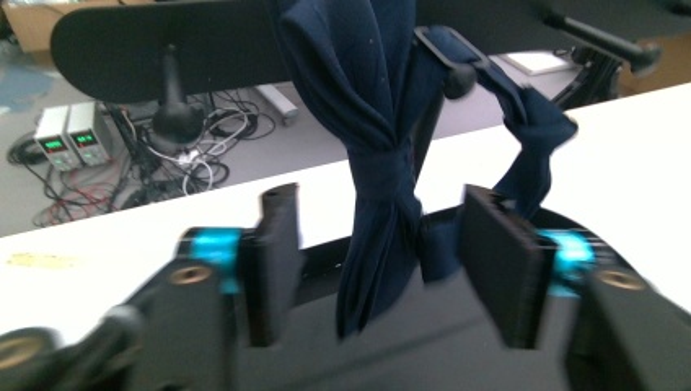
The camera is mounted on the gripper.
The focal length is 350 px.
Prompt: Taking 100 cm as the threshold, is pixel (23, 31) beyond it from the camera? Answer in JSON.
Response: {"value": true}

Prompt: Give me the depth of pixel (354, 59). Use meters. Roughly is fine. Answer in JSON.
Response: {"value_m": 0.08}

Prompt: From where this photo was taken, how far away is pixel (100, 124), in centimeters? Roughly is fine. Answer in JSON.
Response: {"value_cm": 135}

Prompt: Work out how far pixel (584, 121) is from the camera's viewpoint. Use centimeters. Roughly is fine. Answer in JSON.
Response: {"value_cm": 45}

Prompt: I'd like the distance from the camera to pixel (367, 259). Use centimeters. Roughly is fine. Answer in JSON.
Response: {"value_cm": 11}

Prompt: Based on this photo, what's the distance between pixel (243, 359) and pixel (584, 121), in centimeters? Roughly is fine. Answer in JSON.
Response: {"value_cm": 48}

